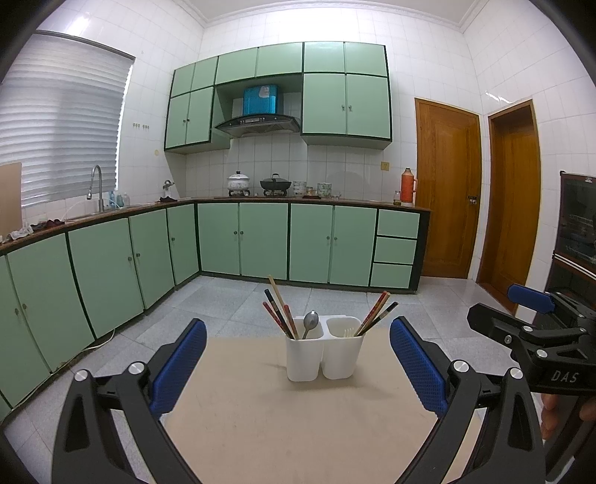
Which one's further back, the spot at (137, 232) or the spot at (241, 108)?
spot at (241, 108)
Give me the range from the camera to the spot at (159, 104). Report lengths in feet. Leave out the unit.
5.7
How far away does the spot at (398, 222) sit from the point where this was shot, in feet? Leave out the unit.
5.7
